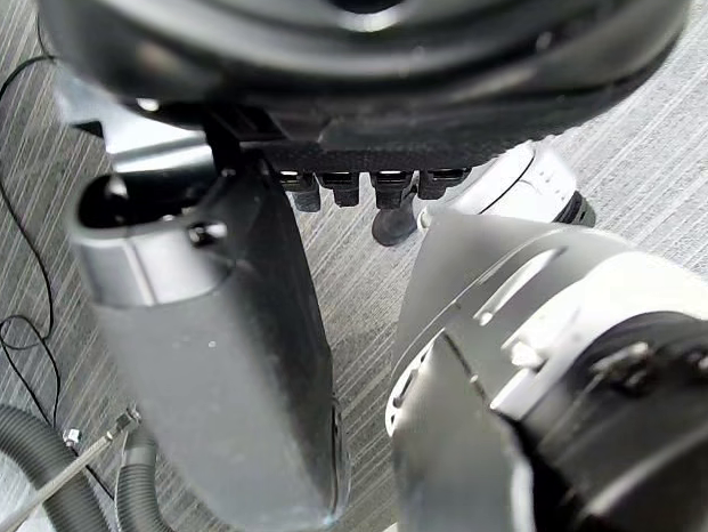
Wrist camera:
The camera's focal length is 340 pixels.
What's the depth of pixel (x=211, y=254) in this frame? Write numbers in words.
two inches

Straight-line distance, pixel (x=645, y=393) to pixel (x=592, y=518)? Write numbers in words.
one inch

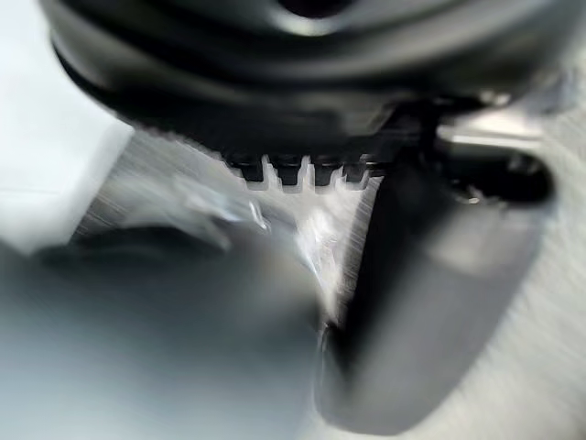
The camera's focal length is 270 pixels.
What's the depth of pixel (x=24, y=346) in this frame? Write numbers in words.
four inches

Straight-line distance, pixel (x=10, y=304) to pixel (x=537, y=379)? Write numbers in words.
forty-four inches

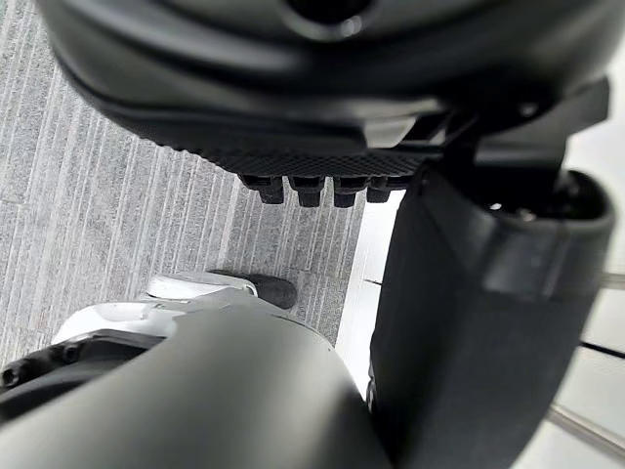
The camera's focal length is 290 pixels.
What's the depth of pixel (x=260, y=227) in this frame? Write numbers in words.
twenty-three inches

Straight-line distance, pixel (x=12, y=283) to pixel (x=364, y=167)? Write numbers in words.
twenty-nine inches

